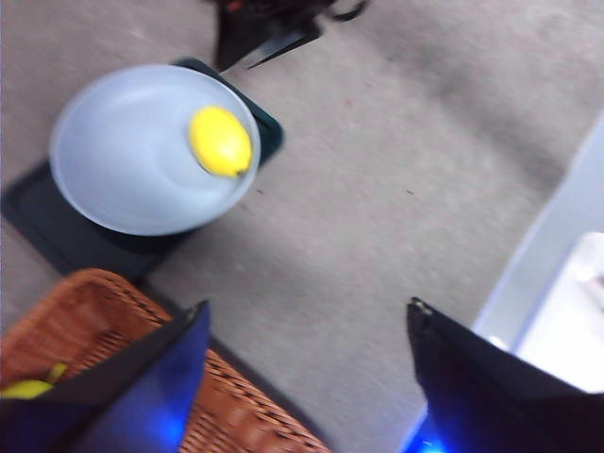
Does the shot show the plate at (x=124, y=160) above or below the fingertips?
above
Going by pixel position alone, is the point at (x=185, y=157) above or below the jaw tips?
above
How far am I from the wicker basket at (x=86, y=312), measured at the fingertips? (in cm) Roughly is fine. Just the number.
31
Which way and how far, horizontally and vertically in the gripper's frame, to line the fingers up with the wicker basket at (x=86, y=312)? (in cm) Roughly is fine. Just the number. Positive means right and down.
-19, 13
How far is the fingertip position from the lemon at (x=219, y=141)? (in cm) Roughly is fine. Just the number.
32
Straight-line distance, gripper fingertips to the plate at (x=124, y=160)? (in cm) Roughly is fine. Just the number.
39
